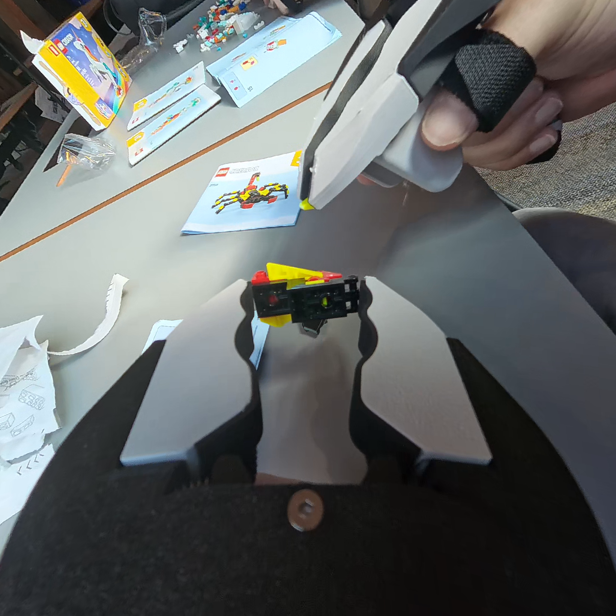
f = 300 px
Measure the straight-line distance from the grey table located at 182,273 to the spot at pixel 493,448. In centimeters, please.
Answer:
28
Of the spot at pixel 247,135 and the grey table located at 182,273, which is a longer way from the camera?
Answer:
spot at pixel 247,135
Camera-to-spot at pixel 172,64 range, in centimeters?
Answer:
69
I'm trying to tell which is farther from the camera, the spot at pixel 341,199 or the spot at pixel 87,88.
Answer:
spot at pixel 87,88
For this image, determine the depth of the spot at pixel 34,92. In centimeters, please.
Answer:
223
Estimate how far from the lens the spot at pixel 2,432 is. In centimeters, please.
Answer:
23
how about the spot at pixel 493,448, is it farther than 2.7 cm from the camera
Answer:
Yes
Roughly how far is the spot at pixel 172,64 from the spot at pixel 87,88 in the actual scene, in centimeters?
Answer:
20
